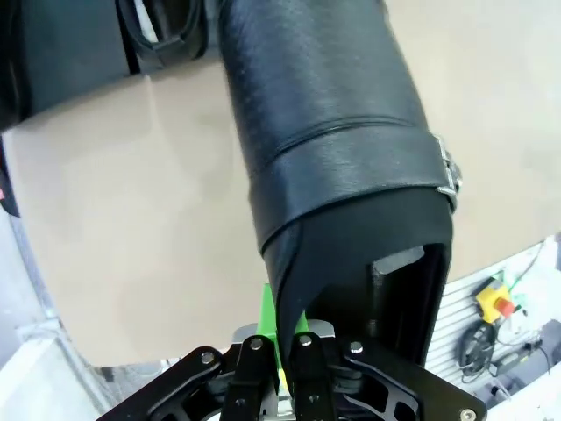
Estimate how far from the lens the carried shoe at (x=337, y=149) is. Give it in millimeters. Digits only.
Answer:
84
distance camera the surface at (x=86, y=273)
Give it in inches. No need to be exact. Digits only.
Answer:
16
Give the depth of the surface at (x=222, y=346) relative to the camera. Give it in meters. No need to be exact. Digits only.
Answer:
0.44
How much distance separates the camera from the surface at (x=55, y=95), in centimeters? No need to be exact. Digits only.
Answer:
28
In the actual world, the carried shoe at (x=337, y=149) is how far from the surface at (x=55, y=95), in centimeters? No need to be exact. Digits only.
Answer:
36
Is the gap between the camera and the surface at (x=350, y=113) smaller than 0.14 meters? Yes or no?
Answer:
Yes
